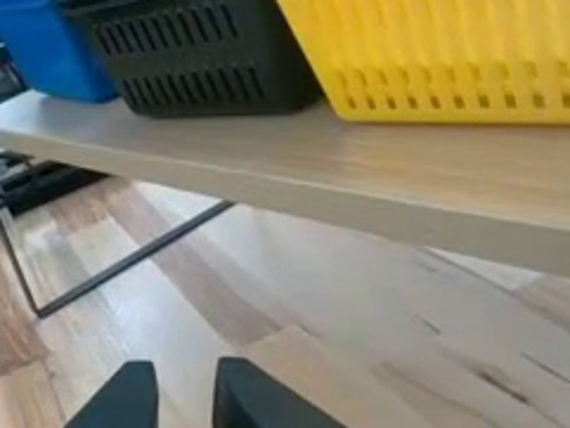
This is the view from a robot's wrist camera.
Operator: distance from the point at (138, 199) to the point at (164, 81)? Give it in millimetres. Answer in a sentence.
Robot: The 3D distance between the point at (138, 199) and the point at (164, 81) comes to 378 mm.
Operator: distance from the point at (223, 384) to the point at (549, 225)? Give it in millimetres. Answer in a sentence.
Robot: The 3D distance between the point at (223, 384) and the point at (549, 225) comes to 101 mm.
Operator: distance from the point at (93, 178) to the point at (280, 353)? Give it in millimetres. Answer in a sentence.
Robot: The 3D distance between the point at (93, 178) and the point at (280, 353) comes to 400 mm.
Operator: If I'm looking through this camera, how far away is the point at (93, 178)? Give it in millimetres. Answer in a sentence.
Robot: The distance between the lens and the point at (93, 178) is 750 mm.
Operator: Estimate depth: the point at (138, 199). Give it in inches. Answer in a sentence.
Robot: The distance from the camera to the point at (138, 199) is 26.6 in.
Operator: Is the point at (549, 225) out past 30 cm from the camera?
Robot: No
